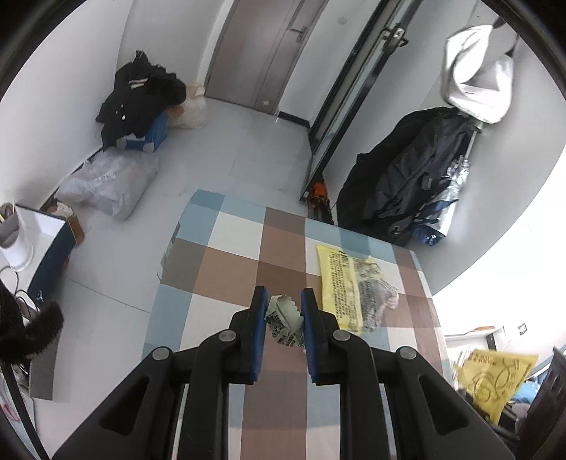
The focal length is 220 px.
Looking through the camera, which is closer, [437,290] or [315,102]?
[437,290]

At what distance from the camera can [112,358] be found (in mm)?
390

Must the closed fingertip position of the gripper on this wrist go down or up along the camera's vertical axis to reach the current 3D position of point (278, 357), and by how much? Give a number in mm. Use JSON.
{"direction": "down", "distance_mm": 81}

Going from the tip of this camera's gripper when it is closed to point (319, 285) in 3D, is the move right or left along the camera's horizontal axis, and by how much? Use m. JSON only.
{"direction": "right", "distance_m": 0.048}

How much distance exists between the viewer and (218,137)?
1.323 meters

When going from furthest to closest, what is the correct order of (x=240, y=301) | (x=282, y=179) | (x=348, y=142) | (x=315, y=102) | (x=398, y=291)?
1. (x=315, y=102)
2. (x=282, y=179)
3. (x=348, y=142)
4. (x=398, y=291)
5. (x=240, y=301)

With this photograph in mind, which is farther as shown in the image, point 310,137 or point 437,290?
point 310,137

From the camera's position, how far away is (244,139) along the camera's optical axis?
1.421 metres

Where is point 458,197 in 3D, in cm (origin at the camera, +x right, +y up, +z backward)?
(38.4, 9.4, -35.1)

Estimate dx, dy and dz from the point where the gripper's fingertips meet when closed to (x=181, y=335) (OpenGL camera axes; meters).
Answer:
(-0.092, -0.052, -0.042)

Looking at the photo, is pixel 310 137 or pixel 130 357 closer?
pixel 130 357

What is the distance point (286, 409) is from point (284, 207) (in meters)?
0.962

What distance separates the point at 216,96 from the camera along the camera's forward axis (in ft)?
6.255

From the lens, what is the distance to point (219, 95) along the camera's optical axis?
189.1 cm

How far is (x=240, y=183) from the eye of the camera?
107.3cm

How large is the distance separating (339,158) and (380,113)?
1.136 feet

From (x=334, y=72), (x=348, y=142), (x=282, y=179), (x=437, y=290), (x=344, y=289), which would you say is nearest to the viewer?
(x=344, y=289)

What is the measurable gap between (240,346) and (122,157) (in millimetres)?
998

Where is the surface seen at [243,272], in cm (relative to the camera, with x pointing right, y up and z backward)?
(-4.4, -3.6, -24.3)

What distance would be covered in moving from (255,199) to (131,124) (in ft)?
2.229

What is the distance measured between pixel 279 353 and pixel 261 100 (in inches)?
94.57

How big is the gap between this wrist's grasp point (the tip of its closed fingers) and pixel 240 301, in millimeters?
103

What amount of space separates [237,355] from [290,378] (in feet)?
0.495

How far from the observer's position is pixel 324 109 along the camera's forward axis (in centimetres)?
175.8

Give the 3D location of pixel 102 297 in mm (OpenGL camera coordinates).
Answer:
(-543, -170, -476)

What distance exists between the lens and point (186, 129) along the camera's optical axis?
125.4 centimetres

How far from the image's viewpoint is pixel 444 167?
1.189 feet
